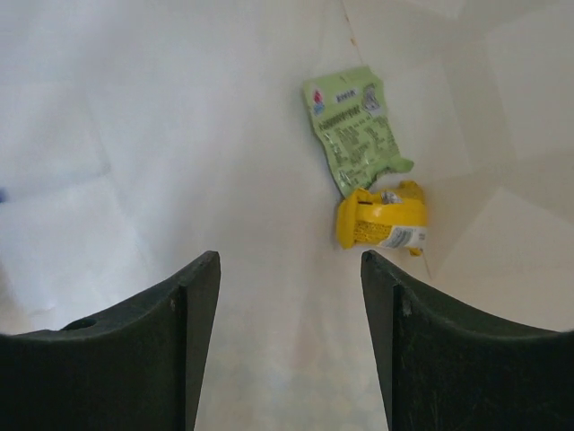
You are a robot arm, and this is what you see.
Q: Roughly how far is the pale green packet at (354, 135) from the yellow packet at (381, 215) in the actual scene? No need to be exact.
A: around 7 cm
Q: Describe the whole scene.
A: Two dark gripper fingers reach in from the bottom of the view over a pale, plain surface. A flat green packet and a crumpled yellow packet lie close together near a pale wall on the right. The left side is blurry, with a small dark blue bit at the edge.
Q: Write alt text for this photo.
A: A green packet and a crumpled yellow one lie on a pale surface, with two dark gripper fingers in the foreground.
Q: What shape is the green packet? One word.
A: Rectangular
